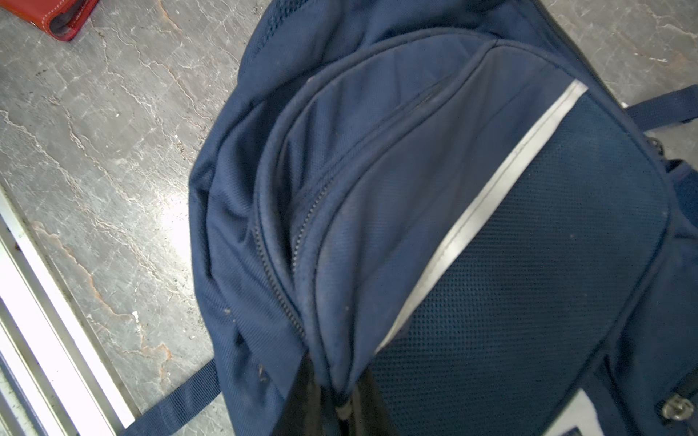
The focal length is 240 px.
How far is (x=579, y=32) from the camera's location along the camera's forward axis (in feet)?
0.766

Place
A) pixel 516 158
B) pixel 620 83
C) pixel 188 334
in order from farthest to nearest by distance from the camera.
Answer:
pixel 620 83
pixel 188 334
pixel 516 158

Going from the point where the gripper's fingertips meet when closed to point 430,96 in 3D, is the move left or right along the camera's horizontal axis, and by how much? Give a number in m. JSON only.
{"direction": "right", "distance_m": 0.050}

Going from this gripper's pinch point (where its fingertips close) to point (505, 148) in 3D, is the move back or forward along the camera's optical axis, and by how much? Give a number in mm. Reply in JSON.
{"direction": "forward", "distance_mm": 40}

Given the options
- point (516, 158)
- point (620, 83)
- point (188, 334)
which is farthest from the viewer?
point (620, 83)

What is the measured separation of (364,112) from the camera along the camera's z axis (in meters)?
0.117

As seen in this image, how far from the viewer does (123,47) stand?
8.41 inches

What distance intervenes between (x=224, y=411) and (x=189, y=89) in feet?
0.834

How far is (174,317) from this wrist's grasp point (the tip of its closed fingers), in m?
0.169

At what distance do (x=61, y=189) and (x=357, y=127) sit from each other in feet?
0.835

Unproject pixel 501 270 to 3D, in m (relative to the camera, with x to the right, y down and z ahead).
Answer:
(0.086, 0.026, 0.126)

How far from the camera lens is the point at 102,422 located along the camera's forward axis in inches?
7.61

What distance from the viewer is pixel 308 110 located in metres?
0.111

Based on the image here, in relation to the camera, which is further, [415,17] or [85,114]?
[85,114]

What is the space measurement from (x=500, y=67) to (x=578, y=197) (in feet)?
0.277

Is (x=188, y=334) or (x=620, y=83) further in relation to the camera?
(x=620, y=83)

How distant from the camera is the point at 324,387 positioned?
7.5 centimetres

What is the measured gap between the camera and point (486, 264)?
125 mm

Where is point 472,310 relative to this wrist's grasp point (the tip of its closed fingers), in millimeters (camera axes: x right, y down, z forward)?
(69, -7, 27)

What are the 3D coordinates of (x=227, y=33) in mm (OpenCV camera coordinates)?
(-95, -154, 218)

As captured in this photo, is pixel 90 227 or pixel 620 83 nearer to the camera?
pixel 90 227

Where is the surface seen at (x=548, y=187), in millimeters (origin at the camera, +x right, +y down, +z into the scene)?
(121, -16, 138)

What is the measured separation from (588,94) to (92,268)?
375 millimetres

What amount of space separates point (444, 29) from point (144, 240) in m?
0.261

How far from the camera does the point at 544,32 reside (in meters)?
0.165

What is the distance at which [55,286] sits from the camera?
0.198 meters

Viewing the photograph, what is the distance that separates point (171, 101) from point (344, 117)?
0.599 feet
